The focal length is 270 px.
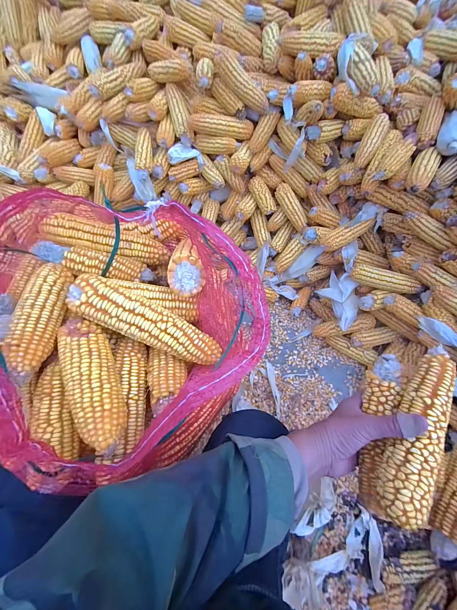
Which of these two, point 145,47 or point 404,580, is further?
point 145,47

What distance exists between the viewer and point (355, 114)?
2.031ft

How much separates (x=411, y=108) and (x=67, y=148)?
0.900m

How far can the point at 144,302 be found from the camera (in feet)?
1.022

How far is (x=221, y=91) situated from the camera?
679 mm

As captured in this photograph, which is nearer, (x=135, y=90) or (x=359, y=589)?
(x=359, y=589)

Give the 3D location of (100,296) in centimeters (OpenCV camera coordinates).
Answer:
(-14.1, -1.0, 29.3)

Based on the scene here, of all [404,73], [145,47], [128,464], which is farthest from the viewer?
[145,47]

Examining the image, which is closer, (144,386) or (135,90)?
(144,386)

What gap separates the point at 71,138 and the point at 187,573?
1016 millimetres

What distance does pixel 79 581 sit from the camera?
0.141 meters

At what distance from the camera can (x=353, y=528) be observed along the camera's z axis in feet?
2.034

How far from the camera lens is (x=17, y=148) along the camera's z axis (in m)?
0.768

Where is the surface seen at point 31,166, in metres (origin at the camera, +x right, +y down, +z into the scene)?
(-0.569, -0.399, 0.772)

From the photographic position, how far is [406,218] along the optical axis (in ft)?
1.996

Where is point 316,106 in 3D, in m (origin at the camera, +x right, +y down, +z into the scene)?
(0.194, -0.435, 0.587)

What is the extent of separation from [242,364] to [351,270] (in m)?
0.565

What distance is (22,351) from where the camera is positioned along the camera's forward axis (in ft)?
0.878

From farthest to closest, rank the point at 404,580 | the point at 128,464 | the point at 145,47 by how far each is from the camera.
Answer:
the point at 145,47
the point at 404,580
the point at 128,464

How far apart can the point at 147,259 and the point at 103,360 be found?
17.4cm

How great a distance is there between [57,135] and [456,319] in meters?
1.165

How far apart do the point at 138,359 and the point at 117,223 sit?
17.8 cm

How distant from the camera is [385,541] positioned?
0.605 m
